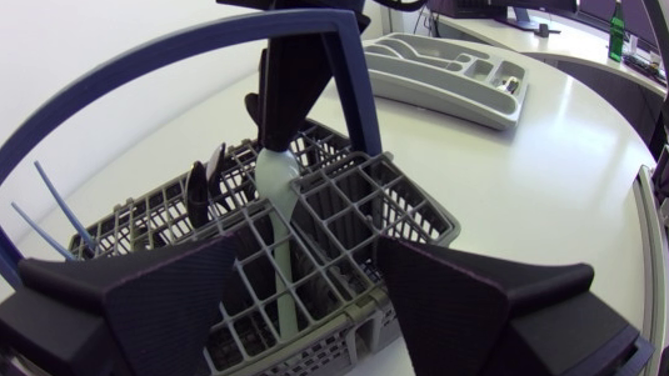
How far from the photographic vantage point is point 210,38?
8.6 centimetres

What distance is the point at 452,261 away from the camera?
6.4cm

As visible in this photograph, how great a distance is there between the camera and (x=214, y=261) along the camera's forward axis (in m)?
0.08

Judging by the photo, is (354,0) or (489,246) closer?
(354,0)

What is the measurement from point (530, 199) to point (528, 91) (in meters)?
0.33

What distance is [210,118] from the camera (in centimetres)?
52.8

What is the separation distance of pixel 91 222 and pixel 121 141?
246 millimetres

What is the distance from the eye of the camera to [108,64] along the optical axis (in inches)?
2.50

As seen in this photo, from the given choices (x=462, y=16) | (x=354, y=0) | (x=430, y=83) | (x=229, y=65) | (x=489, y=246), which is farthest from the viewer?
(x=462, y=16)

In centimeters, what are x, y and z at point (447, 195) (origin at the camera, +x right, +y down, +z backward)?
(12.5, 0.9, -29.8)

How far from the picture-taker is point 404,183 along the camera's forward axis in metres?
0.16

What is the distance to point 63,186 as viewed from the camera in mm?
396

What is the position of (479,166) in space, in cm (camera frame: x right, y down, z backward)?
(18.3, -2.4, -32.3)

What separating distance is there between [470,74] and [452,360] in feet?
1.78

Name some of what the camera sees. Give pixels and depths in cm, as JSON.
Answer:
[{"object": "dark utensil", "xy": [199, 188], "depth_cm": 16.4}]

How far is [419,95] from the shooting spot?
1.391 feet

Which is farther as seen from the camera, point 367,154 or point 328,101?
point 328,101
